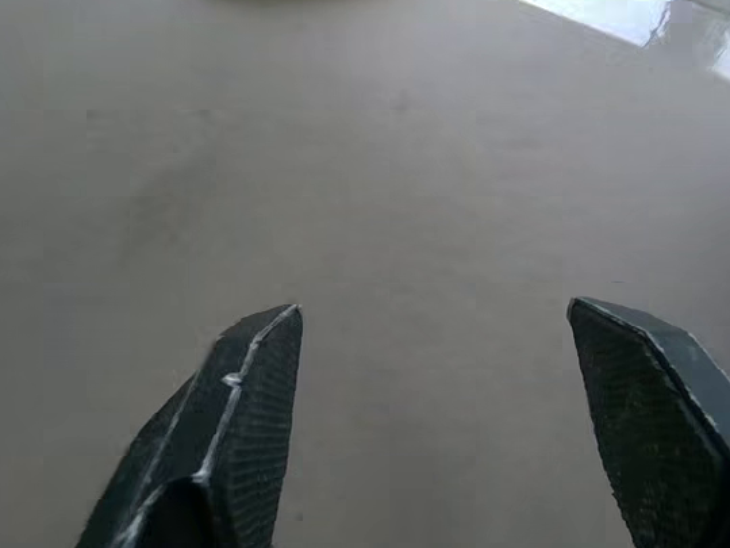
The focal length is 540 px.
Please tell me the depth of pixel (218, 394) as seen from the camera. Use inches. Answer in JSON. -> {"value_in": 2.7}
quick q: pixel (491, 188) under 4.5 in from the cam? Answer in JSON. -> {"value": false}
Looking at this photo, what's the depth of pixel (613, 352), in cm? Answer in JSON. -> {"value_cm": 8.3}
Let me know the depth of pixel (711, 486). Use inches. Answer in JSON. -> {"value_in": 2.3}
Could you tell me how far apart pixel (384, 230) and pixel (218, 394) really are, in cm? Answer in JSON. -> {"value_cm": 9.4}
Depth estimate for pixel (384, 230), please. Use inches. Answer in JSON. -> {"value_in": 6.1}
